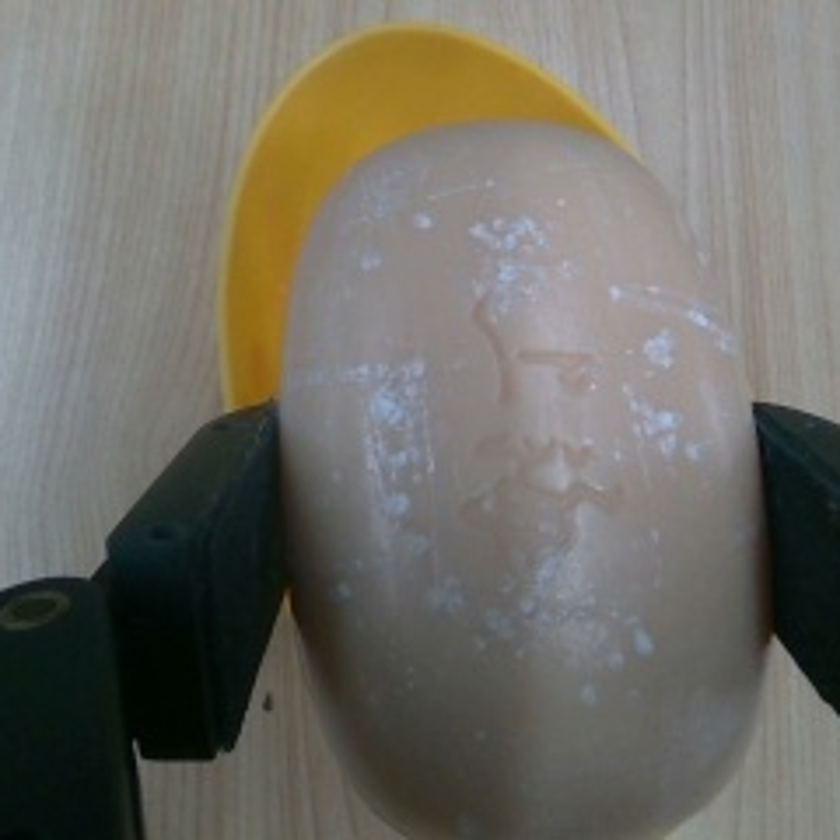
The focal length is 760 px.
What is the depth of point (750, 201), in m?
0.180
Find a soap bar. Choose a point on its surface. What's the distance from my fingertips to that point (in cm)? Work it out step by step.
Where the fingertips would meet: pixel (513, 463), depth ≈ 11.2 cm
Soap bar: pixel (523, 519), depth ≈ 6.7 cm
Ahead = object depth - fingertip depth = 6.7 - 11.2 = -4.5 cm
Right of the fingertips ≈ -0.3 cm
Down from the fingertips ≈ 0.2 cm
Straight-line distance = sqrt(ahead^2 + right^2 + down^2) = sqrt((-4.5)^2 + (-0.3)^2 + 0.2^2) = 4.5 cm
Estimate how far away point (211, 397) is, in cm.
16.3
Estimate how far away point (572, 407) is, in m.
0.069
